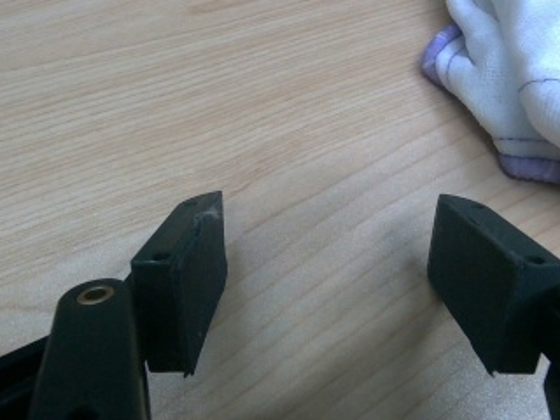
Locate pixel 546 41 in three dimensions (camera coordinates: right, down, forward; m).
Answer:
(0.078, -0.050, 0.108)

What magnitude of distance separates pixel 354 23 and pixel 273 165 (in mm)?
78

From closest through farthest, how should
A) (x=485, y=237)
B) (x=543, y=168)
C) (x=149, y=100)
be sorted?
(x=485, y=237) → (x=543, y=168) → (x=149, y=100)

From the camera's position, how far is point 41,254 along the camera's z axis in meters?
0.11

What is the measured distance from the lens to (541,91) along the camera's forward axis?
0.10m

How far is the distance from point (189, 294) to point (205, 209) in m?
0.02

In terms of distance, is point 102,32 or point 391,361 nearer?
point 391,361

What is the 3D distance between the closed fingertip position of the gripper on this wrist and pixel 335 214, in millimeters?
6

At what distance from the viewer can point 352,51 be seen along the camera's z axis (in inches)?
5.79

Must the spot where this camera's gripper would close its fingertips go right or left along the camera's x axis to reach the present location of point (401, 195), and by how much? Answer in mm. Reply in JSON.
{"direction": "right", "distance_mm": 23}

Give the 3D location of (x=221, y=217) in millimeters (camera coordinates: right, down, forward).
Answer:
(-14, 2, 90)

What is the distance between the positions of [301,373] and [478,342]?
4.1cm

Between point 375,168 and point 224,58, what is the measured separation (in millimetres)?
74

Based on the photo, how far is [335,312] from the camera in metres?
0.10

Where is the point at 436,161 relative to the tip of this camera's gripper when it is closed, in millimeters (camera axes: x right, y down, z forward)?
(36, -22, 9)

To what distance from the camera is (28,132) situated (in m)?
0.13

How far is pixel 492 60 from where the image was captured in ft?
0.40

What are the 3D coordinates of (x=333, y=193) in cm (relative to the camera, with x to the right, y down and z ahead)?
(1.7, -0.5, 11.6)

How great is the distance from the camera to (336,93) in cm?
13.6

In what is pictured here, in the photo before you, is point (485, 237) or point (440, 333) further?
point (440, 333)

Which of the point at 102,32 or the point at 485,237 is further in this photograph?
the point at 102,32

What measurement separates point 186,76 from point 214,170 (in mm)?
45

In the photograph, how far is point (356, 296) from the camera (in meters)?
0.10

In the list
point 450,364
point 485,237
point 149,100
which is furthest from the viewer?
point 149,100

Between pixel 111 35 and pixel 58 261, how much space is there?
97 mm

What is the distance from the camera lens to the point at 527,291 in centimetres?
6.3

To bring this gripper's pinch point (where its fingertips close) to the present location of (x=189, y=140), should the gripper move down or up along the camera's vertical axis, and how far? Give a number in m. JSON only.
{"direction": "up", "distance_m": 0.030}
